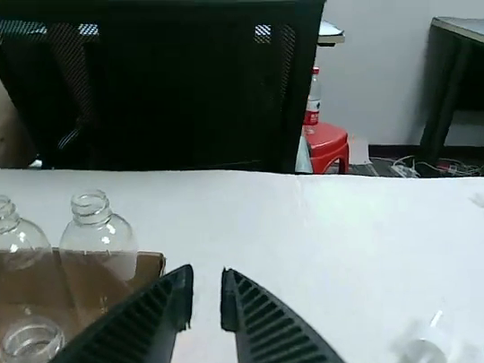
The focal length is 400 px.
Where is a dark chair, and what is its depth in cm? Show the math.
Position in the image: (145, 82)
Edges: (4, 86), (309, 86)
Apparent size = 309 − 4 = 305 px
True size ≈ 46.9 cm
Depth = focal length × true size / apparent size = 400 × 46.9 / 305 = 61.5 cm
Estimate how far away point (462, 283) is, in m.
0.330
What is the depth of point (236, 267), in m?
0.341
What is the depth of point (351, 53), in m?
2.189
